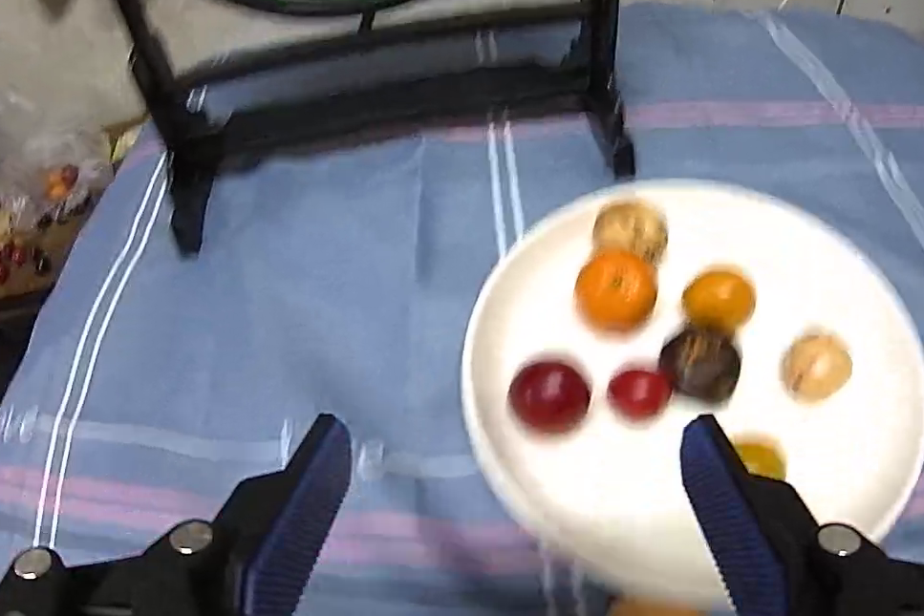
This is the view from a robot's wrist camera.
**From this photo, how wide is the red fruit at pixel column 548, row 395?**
That'd be about 0.04 m.

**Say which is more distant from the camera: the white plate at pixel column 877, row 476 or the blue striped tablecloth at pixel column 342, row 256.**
Farther: the blue striped tablecloth

